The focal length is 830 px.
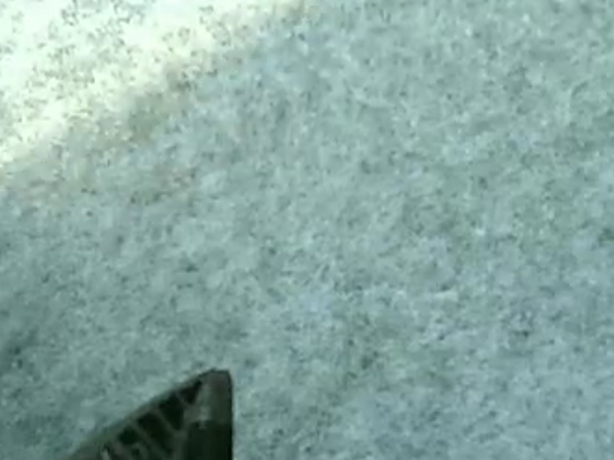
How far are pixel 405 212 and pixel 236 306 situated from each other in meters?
0.036

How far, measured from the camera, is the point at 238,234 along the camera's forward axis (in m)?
0.159

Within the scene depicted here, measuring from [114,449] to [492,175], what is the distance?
0.284 feet

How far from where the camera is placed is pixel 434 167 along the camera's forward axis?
0.157m

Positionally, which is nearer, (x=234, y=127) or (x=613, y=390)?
(x=613, y=390)

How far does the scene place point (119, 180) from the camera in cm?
16.7

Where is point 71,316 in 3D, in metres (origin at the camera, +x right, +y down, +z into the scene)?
(-0.045, 0.017, 0.160)

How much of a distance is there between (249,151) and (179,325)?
37mm

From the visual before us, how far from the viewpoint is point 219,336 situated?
154mm

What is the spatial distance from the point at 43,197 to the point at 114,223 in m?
0.016

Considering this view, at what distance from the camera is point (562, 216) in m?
0.151

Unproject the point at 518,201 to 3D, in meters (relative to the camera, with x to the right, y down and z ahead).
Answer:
(0.038, -0.005, 0.153)

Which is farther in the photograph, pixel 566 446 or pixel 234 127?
pixel 234 127

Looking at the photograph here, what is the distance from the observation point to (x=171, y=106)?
0.170m

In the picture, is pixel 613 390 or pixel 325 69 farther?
pixel 325 69

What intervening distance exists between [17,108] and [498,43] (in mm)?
99

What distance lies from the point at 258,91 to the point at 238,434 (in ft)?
0.220

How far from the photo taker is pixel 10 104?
6.95 inches

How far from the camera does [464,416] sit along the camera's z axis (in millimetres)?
143

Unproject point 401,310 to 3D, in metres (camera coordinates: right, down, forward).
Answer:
(0.017, 0.014, 0.150)

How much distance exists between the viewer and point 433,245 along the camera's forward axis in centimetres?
15.3
